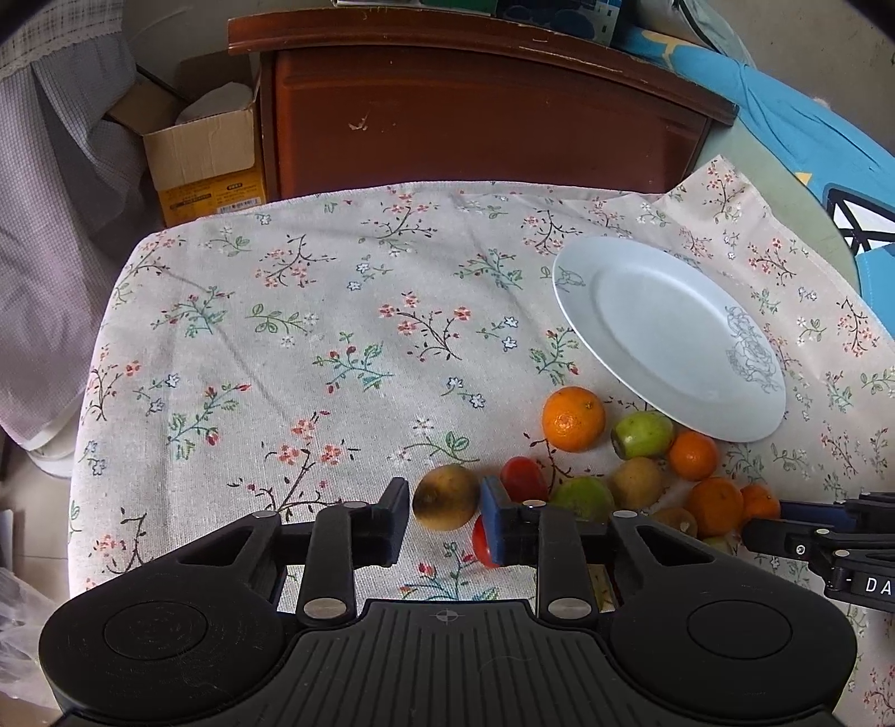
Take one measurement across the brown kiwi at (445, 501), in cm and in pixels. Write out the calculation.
Physical span ~ 2.7 cm
Edges: (444, 531), (447, 464)
Apparent span = sqrt((447 - 444)**2 + (531 - 464)**2) = 67 px
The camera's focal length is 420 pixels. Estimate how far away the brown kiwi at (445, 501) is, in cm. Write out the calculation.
Distance = focal length * physical span / apparent span = 420 * 2.7 / 67 = 16.9 cm
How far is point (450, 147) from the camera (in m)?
0.309
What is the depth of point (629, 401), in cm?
23.3
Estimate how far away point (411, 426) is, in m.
0.204
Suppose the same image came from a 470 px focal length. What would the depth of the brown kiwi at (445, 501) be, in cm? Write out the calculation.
Distance = focal length * physical span / apparent span = 470 * 2.7 / 67 = 18.9 cm
